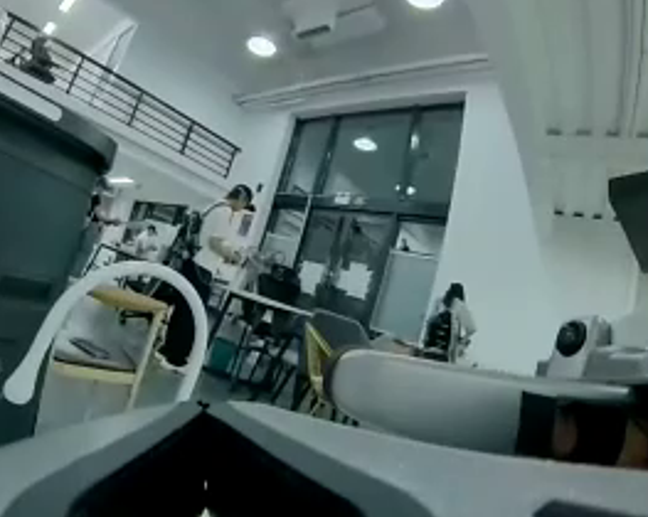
Of the point at (227, 301) and the point at (351, 82), which sits deeper in the scene?
the point at (351, 82)
What is the depth value of the point at (77, 156)?
about 0.56 m
Depth estimate for the point at (144, 119), please.
about 5.28 m
From the camera, how far is the point at (188, 237)?
about 2.70 m
Range to the point at (452, 72)?
about 5.12 m
I'd like the distance from the camera to the point at (104, 25).
about 4.52 m
